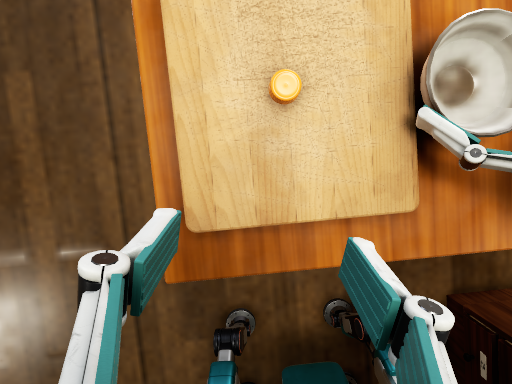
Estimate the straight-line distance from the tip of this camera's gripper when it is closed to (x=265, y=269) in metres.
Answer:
0.220

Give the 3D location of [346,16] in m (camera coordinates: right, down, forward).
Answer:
(0.091, -0.176, 0.338)

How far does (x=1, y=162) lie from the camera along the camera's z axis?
1.054m

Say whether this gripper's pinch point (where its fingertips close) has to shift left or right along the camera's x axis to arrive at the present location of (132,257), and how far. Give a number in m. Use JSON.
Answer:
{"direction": "left", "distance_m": 0.051}

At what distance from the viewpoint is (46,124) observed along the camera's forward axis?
3.436ft

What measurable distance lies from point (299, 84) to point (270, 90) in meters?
0.028

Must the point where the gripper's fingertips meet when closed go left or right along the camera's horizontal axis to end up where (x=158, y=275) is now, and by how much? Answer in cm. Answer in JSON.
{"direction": "left", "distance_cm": 4.7}

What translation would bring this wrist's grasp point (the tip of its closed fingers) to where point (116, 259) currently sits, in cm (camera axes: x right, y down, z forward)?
(-5.2, -0.9, -5.1)

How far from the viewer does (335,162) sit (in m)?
0.351

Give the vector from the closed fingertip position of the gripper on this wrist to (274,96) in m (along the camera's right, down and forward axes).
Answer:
(0.015, -0.125, 0.159)

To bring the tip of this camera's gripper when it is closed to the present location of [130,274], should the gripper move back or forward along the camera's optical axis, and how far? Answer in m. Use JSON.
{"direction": "back", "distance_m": 0.039}

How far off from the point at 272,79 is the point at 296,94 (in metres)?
0.027

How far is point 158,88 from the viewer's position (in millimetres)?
360

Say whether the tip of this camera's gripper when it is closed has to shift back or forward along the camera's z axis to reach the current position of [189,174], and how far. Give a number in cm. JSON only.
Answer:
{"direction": "forward", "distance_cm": 17.8}

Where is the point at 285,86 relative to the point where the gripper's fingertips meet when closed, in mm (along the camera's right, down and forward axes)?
(25, -134, 156)

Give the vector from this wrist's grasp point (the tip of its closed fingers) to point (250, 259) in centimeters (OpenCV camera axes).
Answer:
(-1.0, 4.4, 21.1)

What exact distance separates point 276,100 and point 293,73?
0.099ft

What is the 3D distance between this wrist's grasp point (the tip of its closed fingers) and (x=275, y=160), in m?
0.192

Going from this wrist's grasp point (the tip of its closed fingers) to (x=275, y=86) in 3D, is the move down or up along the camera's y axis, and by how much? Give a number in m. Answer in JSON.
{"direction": "up", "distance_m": 0.134}

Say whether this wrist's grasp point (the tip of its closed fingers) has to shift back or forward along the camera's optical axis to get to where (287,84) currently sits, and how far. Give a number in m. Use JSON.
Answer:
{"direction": "forward", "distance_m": 0.156}
